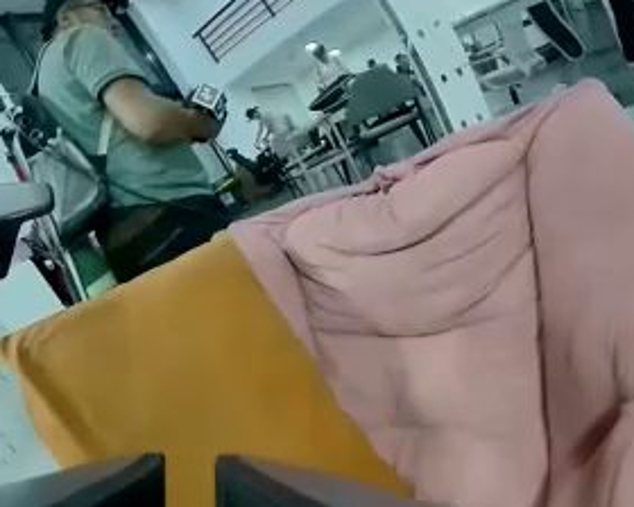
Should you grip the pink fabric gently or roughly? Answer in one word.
Gently
Looking at this photo, what's the depth of the spot at (420, 218)? Answer in a sentence.
The distance from the camera to the spot at (420, 218) is 454 mm.
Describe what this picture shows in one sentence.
Pink and yellow fabric fills the foreground in front of a gripper, while a person holding a device stands behind it in a bright room with chairs and other people.
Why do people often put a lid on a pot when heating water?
A lid keeps heat in, so the water boils faster.
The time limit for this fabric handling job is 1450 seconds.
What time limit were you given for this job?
1450 seconds
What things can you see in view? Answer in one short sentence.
I can see pink and yellow fabric, people, chairs, a railing and dark gripper tips.
